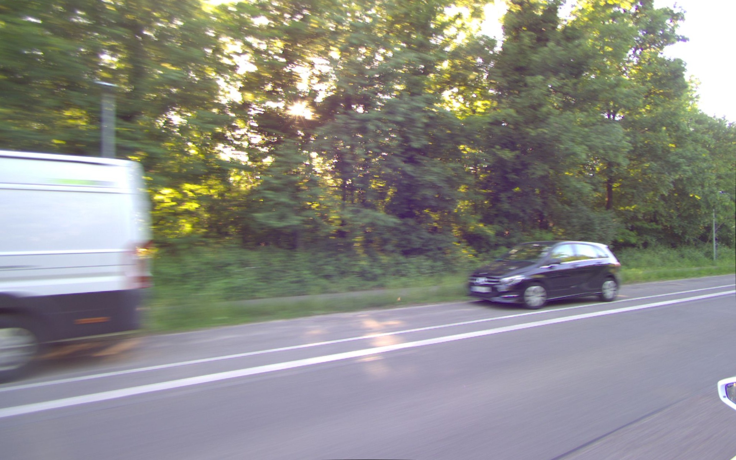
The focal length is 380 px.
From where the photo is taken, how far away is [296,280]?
1181 centimetres

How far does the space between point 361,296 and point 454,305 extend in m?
2.28

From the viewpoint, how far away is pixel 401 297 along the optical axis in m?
9.56

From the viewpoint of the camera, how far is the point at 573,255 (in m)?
9.62

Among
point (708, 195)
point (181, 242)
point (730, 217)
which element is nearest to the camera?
point (181, 242)

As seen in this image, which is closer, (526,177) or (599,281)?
(599,281)

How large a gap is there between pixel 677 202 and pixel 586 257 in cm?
2869

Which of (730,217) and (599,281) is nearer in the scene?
(599,281)

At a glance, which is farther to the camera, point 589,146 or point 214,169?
point 589,146

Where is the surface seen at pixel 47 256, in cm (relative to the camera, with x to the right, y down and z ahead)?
(-364, 25, 425)

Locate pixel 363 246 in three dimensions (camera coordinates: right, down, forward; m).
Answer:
(-0.30, 0.54, 15.15)

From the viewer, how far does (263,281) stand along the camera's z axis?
11635mm

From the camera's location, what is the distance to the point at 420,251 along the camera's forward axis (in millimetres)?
16111

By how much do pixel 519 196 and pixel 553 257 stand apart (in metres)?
11.1

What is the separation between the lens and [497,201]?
18.6 metres

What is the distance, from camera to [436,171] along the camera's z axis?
14283 mm

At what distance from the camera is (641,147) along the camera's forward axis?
75.3 ft

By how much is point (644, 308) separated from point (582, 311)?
1.48 metres

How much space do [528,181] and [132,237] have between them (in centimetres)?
1741

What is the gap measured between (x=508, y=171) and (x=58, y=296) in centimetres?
1671

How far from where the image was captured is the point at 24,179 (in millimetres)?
4220

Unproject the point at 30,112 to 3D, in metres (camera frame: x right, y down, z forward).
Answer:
(-9.19, -3.13, 10.20)

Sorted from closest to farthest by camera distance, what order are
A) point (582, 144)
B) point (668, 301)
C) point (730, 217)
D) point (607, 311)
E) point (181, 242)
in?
1. point (607, 311)
2. point (668, 301)
3. point (181, 242)
4. point (582, 144)
5. point (730, 217)
